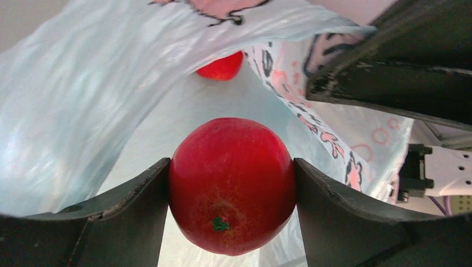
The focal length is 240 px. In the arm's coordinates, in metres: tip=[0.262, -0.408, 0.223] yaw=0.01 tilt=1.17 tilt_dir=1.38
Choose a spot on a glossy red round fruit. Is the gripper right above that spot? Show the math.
Glossy red round fruit: pixel (232, 189)
Going straight down, the gripper lands at: (235, 164)
Error right in the picture ≈ -0.016 m
Error up in the picture ≈ -0.017 m
Picture right, in the arm's axes = (cos(yaw), sin(yaw)) = (cos(0.01), sin(0.01)) = (1.000, 0.010)
Picture up, in the arm's axes = (-sin(yaw), cos(yaw)) = (-0.010, 1.000)
Move = error right * picture right + error up * picture up = -0.016 * (1.000, 0.010) + (-0.017) * (-0.010, 1.000) = (-0.016, -0.017) m
Target = tip + move = (0.262, -0.408) + (-0.016, -0.017) = (0.246, -0.425) m
Length of the move = sqrt((-0.016)^2 + (-0.017)^2) = 0.023 m
Lined up (within 0.02 m)? 0.023 >= 0.02, so no
